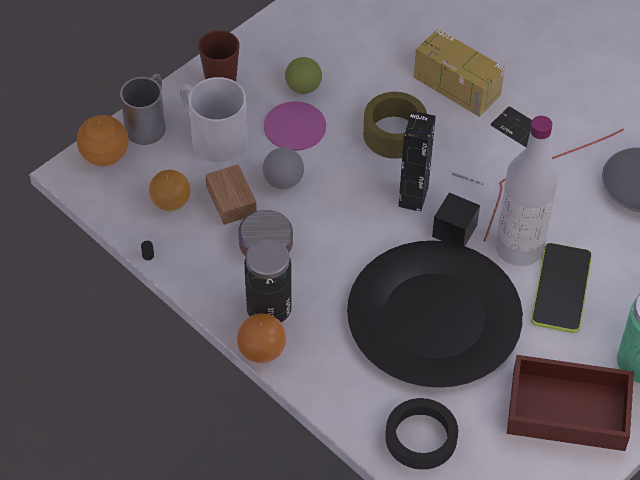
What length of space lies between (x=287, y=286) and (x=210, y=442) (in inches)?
30.63

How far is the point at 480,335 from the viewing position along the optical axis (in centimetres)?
249.8

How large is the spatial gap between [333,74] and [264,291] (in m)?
0.530

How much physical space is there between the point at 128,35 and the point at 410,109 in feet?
3.947

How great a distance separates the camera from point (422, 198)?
2.608 meters

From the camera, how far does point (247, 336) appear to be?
2.425 meters

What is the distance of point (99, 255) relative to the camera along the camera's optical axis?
3389mm

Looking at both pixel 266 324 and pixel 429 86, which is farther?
pixel 429 86

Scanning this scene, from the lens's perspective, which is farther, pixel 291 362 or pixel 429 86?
pixel 429 86

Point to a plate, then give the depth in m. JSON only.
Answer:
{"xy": [435, 314], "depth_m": 2.519}

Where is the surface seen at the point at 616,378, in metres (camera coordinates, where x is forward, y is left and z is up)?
(2.428, -0.435, -0.203)

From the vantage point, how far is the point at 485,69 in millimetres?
2719

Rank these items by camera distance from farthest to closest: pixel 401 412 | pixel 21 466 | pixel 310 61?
pixel 21 466 → pixel 310 61 → pixel 401 412

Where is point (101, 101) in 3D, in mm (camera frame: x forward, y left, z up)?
(3630, 479, 304)

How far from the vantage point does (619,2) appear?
291.0 centimetres

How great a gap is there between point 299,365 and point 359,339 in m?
0.098

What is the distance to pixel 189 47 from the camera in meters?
3.725

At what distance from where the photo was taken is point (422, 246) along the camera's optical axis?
2.582m
